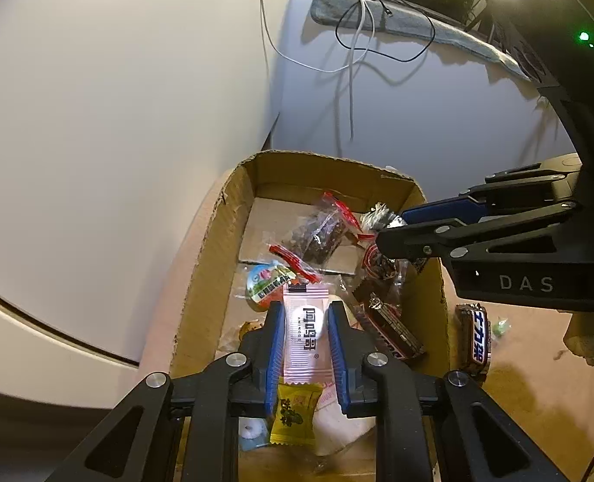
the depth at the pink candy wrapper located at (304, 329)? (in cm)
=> 11.6 centimetres
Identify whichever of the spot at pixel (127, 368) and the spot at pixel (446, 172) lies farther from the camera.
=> the spot at pixel (446, 172)
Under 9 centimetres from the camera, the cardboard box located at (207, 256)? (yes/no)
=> no
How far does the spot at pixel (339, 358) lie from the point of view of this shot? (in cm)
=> 8.2 centimetres
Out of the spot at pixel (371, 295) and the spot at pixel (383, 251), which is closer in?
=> the spot at pixel (383, 251)
